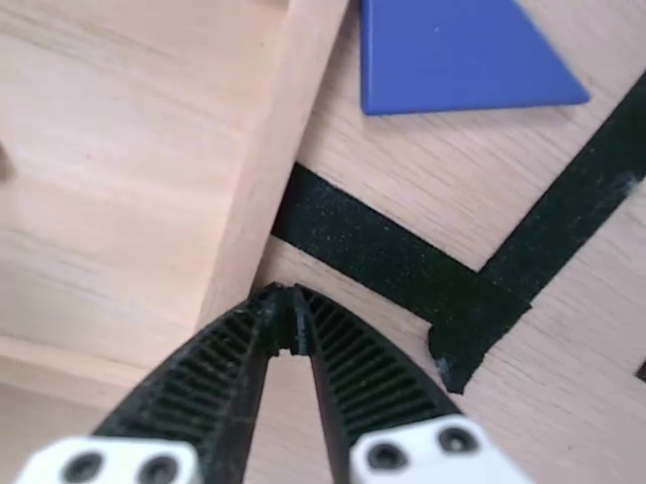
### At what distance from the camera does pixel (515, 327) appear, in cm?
12.8

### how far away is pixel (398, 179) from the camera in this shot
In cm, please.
11.1

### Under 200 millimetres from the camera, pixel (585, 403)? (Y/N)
Y.

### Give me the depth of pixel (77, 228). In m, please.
0.113

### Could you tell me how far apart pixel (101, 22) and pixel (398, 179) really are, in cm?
7.3

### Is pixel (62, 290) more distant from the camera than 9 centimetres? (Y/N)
Y.

